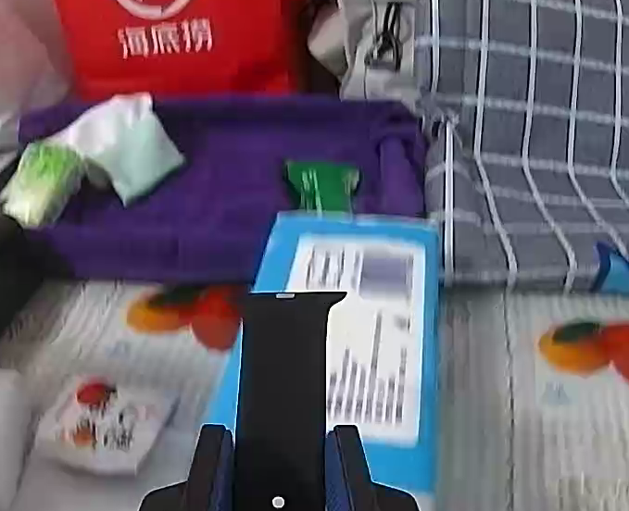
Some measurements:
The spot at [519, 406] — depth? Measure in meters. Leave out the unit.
0.274
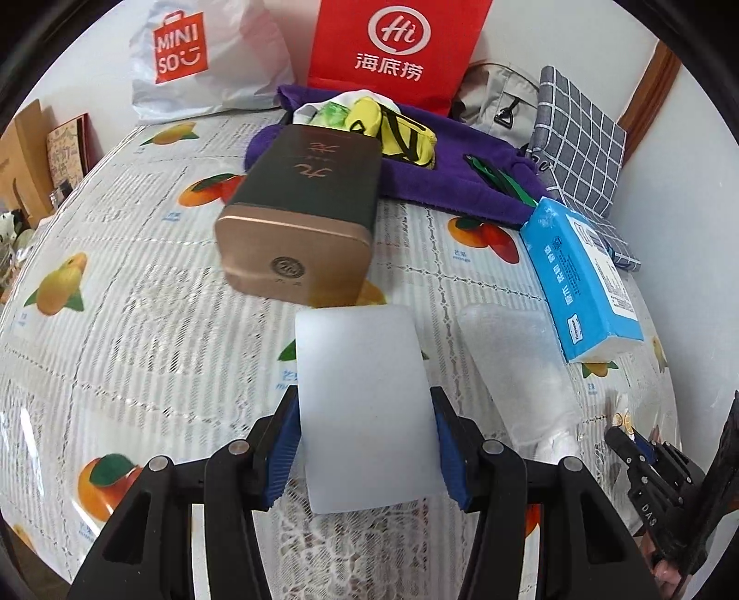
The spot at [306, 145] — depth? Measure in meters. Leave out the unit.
0.156
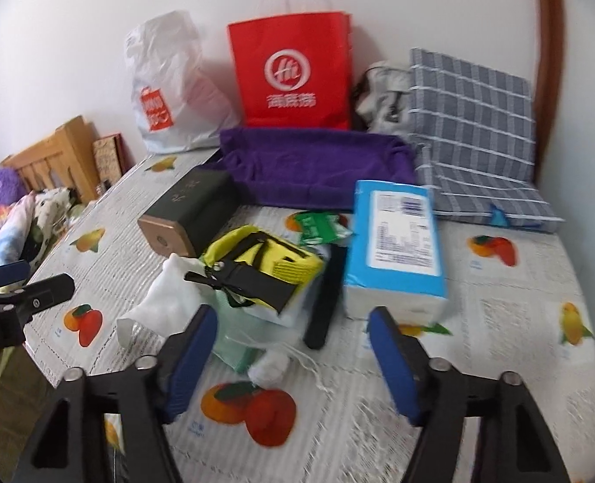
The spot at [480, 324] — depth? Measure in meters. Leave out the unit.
0.224
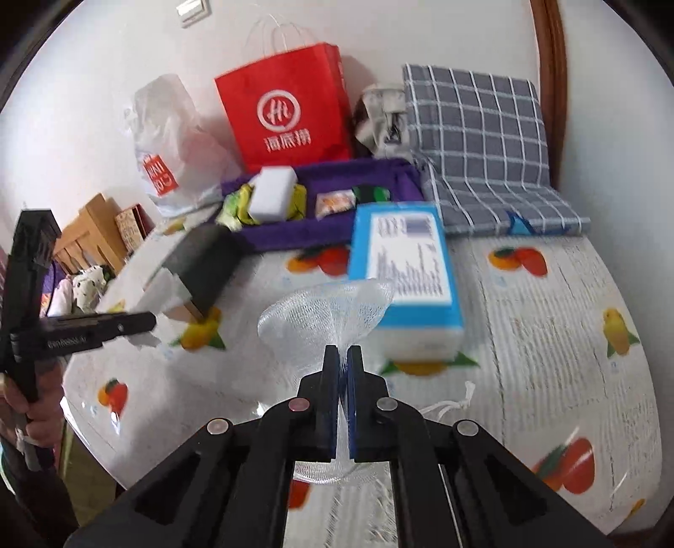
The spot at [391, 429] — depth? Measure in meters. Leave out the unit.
0.066
